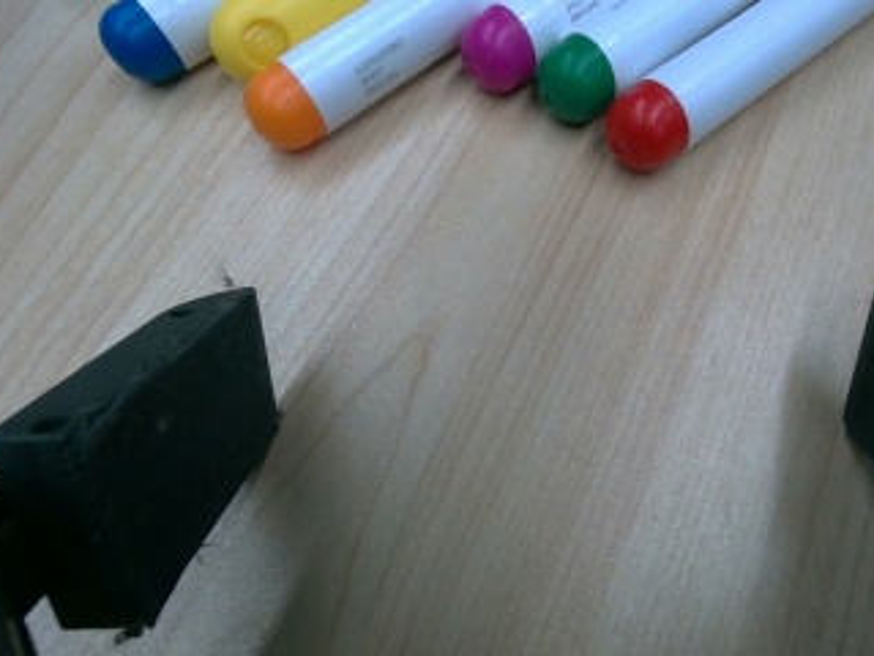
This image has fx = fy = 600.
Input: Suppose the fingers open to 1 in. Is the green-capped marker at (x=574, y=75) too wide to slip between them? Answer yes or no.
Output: no
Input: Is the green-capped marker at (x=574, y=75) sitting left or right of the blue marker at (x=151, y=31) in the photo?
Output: right
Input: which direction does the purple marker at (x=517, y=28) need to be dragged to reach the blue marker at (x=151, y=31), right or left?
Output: left
